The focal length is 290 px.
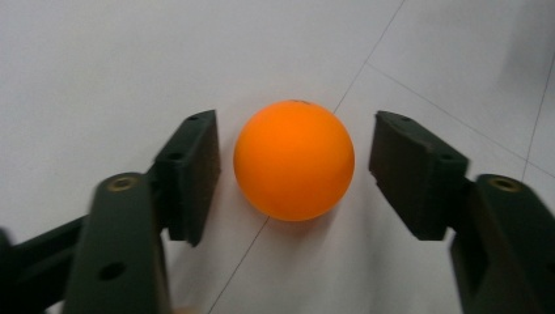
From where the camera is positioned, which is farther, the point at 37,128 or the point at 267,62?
the point at 267,62

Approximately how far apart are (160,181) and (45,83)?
0.275ft

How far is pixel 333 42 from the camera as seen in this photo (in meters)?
0.145

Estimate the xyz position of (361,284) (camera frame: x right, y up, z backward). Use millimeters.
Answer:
(31, -47, -105)

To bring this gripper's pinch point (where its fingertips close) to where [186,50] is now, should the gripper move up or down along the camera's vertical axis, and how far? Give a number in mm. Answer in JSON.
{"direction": "up", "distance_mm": 44}

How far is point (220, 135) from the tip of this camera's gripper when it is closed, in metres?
0.029

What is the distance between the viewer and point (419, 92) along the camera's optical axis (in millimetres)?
143

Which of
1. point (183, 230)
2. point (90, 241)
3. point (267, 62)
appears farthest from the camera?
point (267, 62)

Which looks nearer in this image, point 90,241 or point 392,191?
point 90,241

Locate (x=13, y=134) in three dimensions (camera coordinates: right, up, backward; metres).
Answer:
(-0.096, 0.008, -0.103)

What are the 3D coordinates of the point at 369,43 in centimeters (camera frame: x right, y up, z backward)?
(4.9, 6.0, -14.9)

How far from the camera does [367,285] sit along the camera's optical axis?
4.12 inches

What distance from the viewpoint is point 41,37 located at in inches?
4.65

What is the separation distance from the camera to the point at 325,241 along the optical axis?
0.108 m

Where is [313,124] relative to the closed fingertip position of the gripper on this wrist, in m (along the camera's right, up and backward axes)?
(0.006, 0.005, 0.026)

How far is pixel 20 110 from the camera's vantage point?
106mm

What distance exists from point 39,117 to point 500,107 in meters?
0.212

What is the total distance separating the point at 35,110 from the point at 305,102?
0.102m

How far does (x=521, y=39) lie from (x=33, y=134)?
254 mm

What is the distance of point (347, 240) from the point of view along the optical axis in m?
0.110

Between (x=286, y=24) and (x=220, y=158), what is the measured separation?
0.080 meters

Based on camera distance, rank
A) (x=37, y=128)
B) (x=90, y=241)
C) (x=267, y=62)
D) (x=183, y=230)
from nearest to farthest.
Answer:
(x=90, y=241)
(x=183, y=230)
(x=37, y=128)
(x=267, y=62)

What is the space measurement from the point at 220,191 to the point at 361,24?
0.386 ft

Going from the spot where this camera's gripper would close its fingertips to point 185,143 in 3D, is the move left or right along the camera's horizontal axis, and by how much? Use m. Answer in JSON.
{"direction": "left", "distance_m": 0.029}

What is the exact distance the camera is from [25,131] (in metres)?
0.104

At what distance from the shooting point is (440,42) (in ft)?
0.520

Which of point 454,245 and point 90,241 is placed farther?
point 454,245
